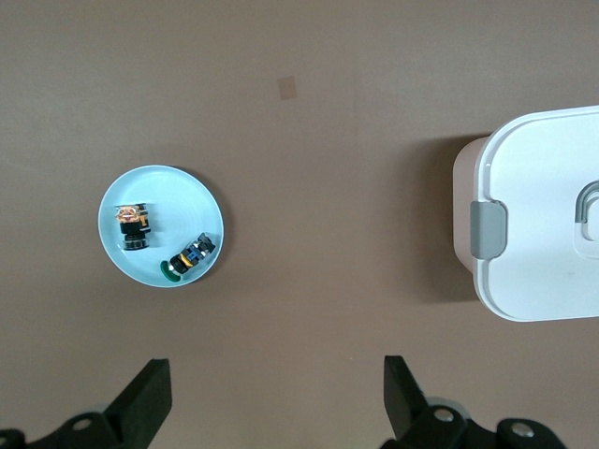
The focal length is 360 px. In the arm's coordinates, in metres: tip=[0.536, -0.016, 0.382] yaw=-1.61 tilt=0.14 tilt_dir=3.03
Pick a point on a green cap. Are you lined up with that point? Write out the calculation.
Green cap: at (190, 256)
Where the gripper would land: (297, 211)
Gap right in the image ~ -0.156 m
Gap up in the image ~ -0.056 m
Image right, in the arm's axes = (cos(yaw), sin(yaw)) = (cos(-1.61), sin(-1.61)) = (-0.039, -0.999)
Image up, in the arm's axes = (-sin(yaw), cos(yaw)) = (0.999, -0.039)
Move = gap right * image right + gap up * image up = -0.156 * (-0.039, -0.999) + (-0.056) * (0.999, -0.039) = (-0.050, 0.158) m
New position = tip + move = (0.536, -0.016) + (-0.050, 0.158) = (0.486, 0.142) m
Distance to move = sqrt((-0.050)**2 + 0.158**2) = 0.166 m
Lined up (within 0.02 m)? 0.166 >= 0.02, so no
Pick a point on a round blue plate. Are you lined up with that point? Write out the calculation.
Round blue plate: at (168, 192)
Where the gripper would land: (297, 211)
Gap right in the image ~ -0.191 m
Gap up in the image ~ 0.035 m
Image right, in the arm's axes = (cos(yaw), sin(yaw)) = (cos(-1.61), sin(-1.61)) = (-0.039, -0.999)
Image up, in the arm's axes = (-sin(yaw), cos(yaw)) = (0.999, -0.039)
Move = gap right * image right + gap up * image up = -0.191 * (-0.039, -0.999) + 0.035 * (0.999, -0.039) = (0.042, 0.189) m
New position = tip + move = (0.536, -0.016) + (0.042, 0.189) = (0.578, 0.173) m
Distance to move = sqrt(0.042**2 + 0.189**2) = 0.194 m
Lined up (within 0.02 m)? 0.194 >= 0.02, so no
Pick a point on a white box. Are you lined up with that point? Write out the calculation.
White box: at (538, 215)
Where the gripper would land: (297, 211)
Gap right in the image ~ 0.266 m
Gap up in the image ~ 0.017 m
Image right, in the arm's axes = (cos(yaw), sin(yaw)) = (cos(-1.61), sin(-1.61)) = (-0.039, -0.999)
Image up, in the arm's axes = (-sin(yaw), cos(yaw)) = (0.999, -0.039)
Move = gap right * image right + gap up * image up = 0.266 * (-0.039, -0.999) + 0.017 * (0.999, -0.039) = (0.007, -0.266) m
New position = tip + move = (0.536, -0.016) + (0.007, -0.266) = (0.543, -0.282) m
Distance to move = sqrt(0.007**2 + (-0.266)**2) = 0.266 m
Lined up (within 0.02 m)? 0.266 >= 0.02, so no
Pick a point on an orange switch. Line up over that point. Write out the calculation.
Orange switch: at (135, 227)
Where the gripper would land: (297, 211)
Gap right in the image ~ -0.234 m
Gap up in the image ~ -0.012 m
Image right, in the arm's axes = (cos(yaw), sin(yaw)) = (cos(-1.61), sin(-1.61)) = (-0.039, -0.999)
Image up, in the arm's axes = (-sin(yaw), cos(yaw)) = (0.999, -0.039)
Move = gap right * image right + gap up * image up = -0.234 * (-0.039, -0.999) + (-0.012) * (0.999, -0.039) = (-0.003, 0.234) m
New position = tip + move = (0.536, -0.016) + (-0.003, 0.234) = (0.533, 0.218) m
Distance to move = sqrt((-0.003)**2 + 0.234**2) = 0.234 m
Already lined up (within 0.02 m)? 0.234 >= 0.02, so no
